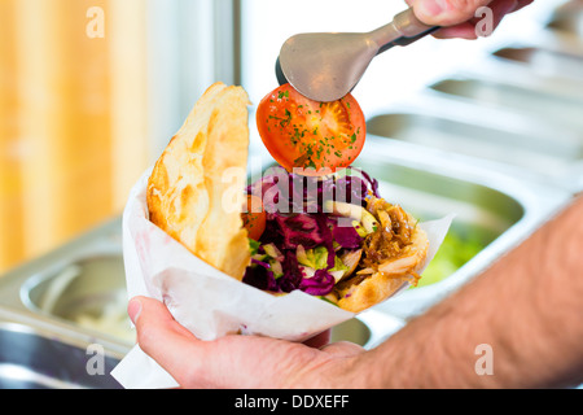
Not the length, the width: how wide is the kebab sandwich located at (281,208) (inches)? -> 6.6 inches
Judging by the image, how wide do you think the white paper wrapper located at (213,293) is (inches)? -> 6.3 inches
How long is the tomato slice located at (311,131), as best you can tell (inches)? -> 2.6 inches
